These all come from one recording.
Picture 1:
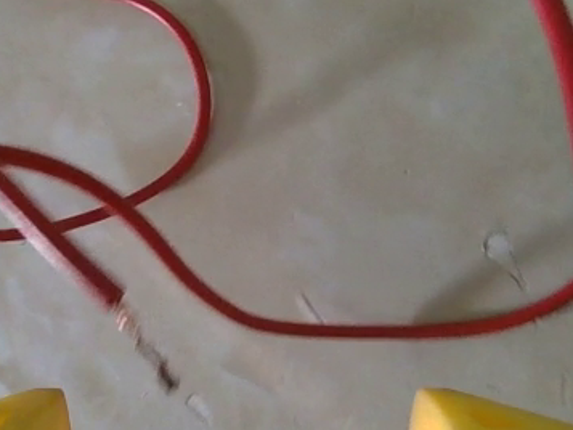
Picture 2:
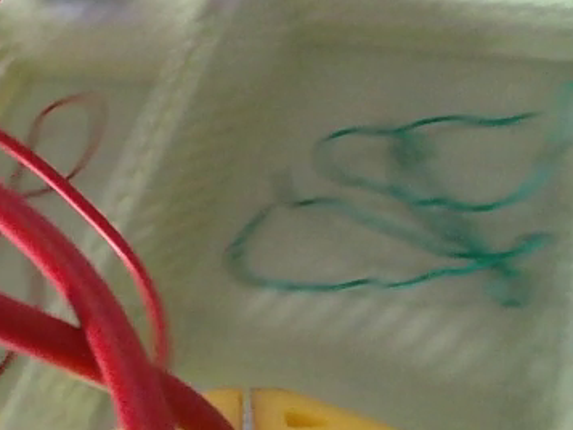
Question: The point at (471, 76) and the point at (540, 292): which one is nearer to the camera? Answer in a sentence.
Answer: Of the point at (471, 76) and the point at (540, 292), the shallower in depth is the point at (540, 292).

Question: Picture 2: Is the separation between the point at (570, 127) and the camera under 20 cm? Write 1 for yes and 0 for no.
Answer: 0

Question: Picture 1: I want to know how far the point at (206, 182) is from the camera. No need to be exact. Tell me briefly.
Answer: The depth of the point at (206, 182) is 15 cm.

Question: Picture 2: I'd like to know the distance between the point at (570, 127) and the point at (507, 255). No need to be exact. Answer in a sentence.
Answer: The segment joining the point at (570, 127) and the point at (507, 255) has a length of 9 cm.

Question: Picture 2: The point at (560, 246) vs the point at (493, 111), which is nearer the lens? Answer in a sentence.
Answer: From the camera's viewpoint, the closer of the point at (560, 246) and the point at (493, 111) is the point at (560, 246).

